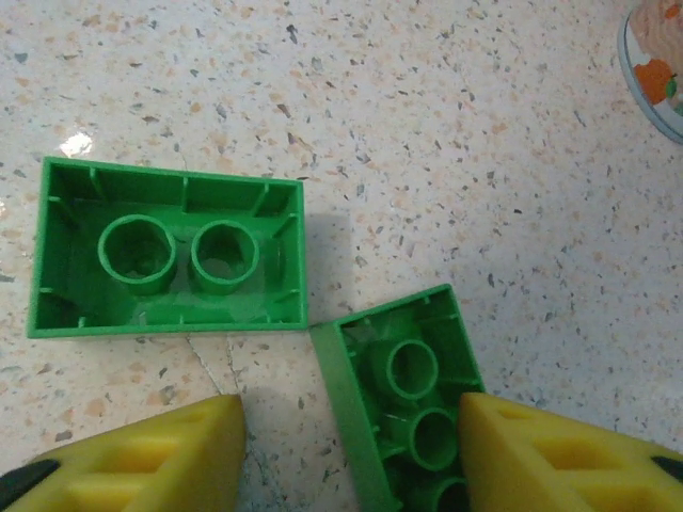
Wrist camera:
How far does the spot at (x=247, y=118) lie from the point of view of this shot in centimeters? Leave out the unit.
11.3

What's the distance from my viewpoint to the spot at (x=111, y=301) in centimeters? Leave out the unit.
8.7

From the camera, how far is the spot at (x=304, y=425) in centimeters? Leave out the unit.
10.3

Has the spot at (x=347, y=320) got more than 20 cm of space between it and the camera?
No.

Tell me how far into the scene the spot at (x=648, y=40) sits, measured from the camera. I need it in centimeters. Leave out the unit.
17.6

Any idea how far the spot at (x=347, y=320) is from the spot at (x=648, y=40) in centimeters? Leave out the unit.
18.6

What's the spatial distance between the spot at (x=304, y=425) and the spot at (x=111, y=301) in centimeters? Leave out the unit.
5.3

